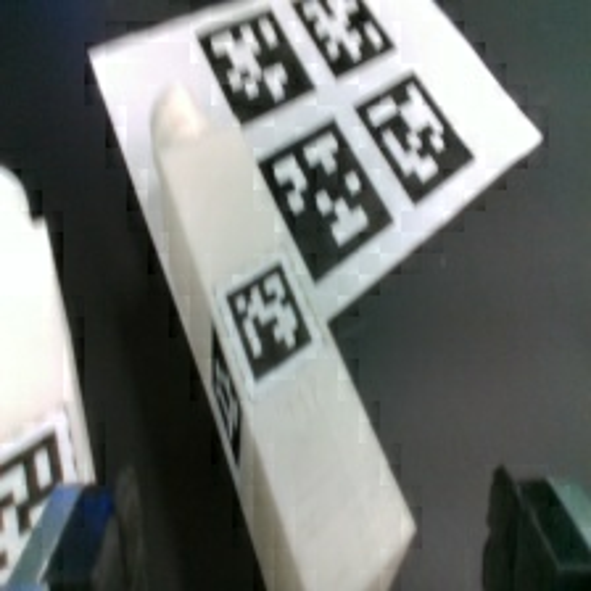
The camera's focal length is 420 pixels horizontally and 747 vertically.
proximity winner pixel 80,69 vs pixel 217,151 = pixel 217,151
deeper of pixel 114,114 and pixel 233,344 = pixel 114,114
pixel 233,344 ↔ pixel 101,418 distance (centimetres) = 5.2
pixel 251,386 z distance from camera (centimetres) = 11.7
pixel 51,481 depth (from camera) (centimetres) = 9.4
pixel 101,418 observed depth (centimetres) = 13.9
